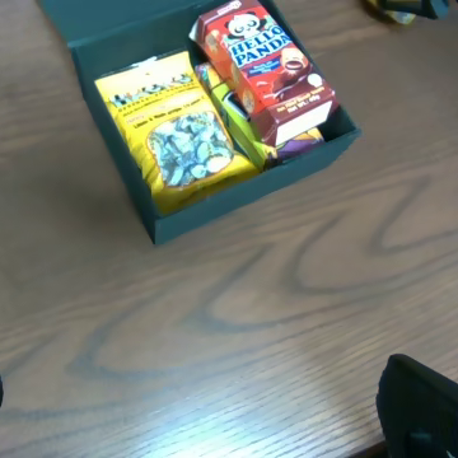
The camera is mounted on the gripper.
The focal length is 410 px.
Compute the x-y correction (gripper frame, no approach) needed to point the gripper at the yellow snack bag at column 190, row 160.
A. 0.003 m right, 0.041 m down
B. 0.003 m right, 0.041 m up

A. 0.003 m right, 0.041 m down

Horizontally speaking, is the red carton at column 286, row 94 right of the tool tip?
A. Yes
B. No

A. Yes

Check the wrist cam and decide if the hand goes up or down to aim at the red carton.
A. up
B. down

A. up

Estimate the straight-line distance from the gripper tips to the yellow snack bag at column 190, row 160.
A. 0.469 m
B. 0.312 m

B. 0.312 m

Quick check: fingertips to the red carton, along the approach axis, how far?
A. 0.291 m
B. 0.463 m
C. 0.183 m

A. 0.291 m

